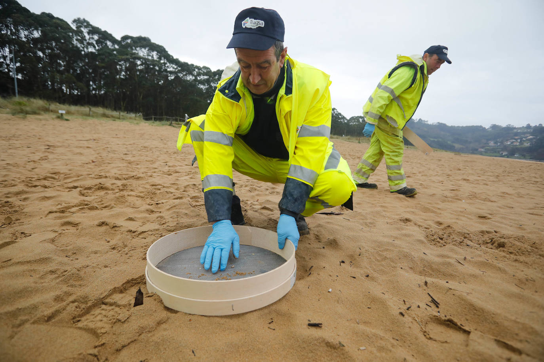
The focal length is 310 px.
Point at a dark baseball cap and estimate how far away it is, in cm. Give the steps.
Pixel: (257, 29)
Edge pixels: (227, 46), (283, 21)
Size in the image = √((283 - 227)² + (46 - 21)²) = 61 px
Actual size ≈ 21.0 cm
Depth = focal length · actual size / size in the image = 310 · 21.0 / 61 = 106.7 cm
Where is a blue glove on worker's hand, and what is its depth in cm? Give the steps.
Pixel: (220, 246)
Edge pixels: (206, 270), (230, 220)
Size in the image = √((230 - 206)² + (270 - 220)²) = 55 px
Actual size ≈ 19.7 cm
Depth = focal length · actual size / size in the image = 310 · 19.7 / 55 = 111.0 cm
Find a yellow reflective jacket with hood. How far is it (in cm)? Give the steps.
Pixel: (293, 129)
Edge pixels: (198, 161), (331, 106)
Size in the image = √((331 - 198)² + (161 - 106)²) = 144 px
Actual size ≈ 56.8 cm
Depth = focal length · actual size / size in the image = 310 · 56.8 / 144 = 122.3 cm
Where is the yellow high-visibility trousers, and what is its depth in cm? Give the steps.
Pixel: (277, 172)
Edge pixels: (181, 139), (354, 190)
Size in the image = √((354 - 181)² + (190 - 139)²) = 180 px
Actual size ≈ 81.6 cm
Depth = focal length · actual size / size in the image = 310 · 81.6 / 180 = 140.5 cm
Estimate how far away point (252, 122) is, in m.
1.346
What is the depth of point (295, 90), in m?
1.181
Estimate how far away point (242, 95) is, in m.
1.229
